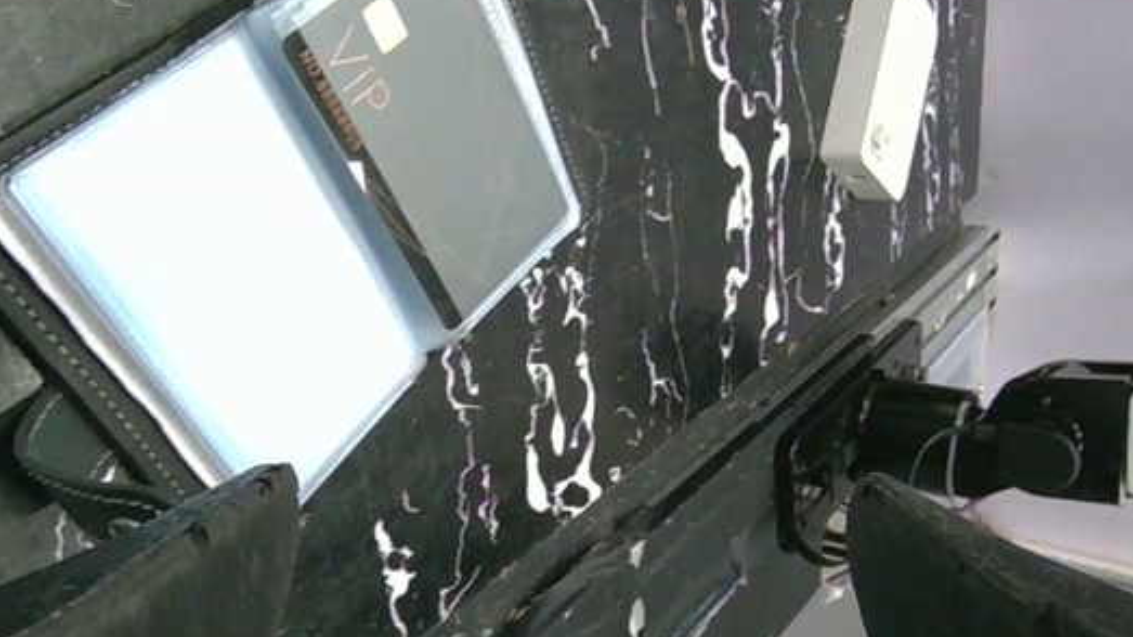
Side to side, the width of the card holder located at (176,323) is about 9.7 centimetres.
